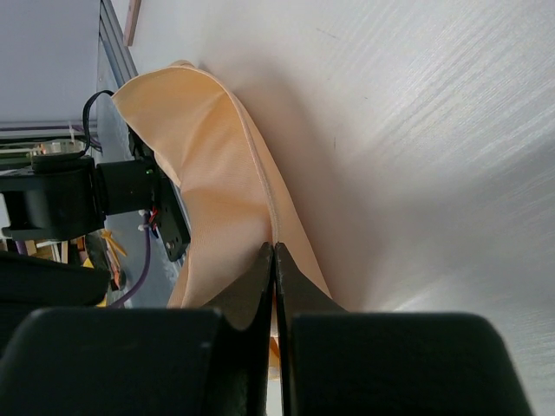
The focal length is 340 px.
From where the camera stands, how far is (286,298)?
0.276 ft

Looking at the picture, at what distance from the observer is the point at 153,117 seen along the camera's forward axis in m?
0.26

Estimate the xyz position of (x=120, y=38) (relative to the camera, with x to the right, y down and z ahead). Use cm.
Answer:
(-21.6, -23.2, 46.1)

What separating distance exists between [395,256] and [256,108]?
13.4cm

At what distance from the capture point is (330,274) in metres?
0.20

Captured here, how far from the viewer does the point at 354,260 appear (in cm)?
18.2

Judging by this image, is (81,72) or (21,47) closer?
(21,47)

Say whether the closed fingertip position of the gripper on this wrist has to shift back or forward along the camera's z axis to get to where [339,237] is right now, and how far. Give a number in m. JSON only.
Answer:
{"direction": "forward", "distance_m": 0.038}

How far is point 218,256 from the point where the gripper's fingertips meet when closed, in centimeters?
3.0

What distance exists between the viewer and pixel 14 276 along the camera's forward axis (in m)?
0.19

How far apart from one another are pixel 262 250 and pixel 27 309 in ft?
0.47

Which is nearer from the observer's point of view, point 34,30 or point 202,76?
point 202,76

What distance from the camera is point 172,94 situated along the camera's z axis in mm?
248

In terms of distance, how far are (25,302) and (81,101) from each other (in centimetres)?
59.1

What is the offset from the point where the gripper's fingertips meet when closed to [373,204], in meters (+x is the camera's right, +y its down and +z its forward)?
(0.049, -0.019, 0.016)

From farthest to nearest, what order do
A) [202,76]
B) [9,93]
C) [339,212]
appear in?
[9,93] > [202,76] > [339,212]

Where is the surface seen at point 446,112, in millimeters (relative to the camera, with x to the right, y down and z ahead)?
(64, -36, 129)

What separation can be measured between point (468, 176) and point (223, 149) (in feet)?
0.45

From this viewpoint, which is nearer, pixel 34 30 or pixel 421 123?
pixel 421 123

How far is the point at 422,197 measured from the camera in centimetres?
14.3

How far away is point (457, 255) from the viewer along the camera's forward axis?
135 millimetres

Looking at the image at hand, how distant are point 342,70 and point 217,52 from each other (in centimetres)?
13.2

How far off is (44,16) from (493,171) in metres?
0.63

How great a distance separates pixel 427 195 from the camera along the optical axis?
14.1 cm

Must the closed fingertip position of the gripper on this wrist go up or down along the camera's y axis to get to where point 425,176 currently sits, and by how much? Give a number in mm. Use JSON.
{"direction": "up", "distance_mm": 31}

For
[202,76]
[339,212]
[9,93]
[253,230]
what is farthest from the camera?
[9,93]

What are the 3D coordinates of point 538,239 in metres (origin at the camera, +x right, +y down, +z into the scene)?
(0.087, 0.011, 0.112)
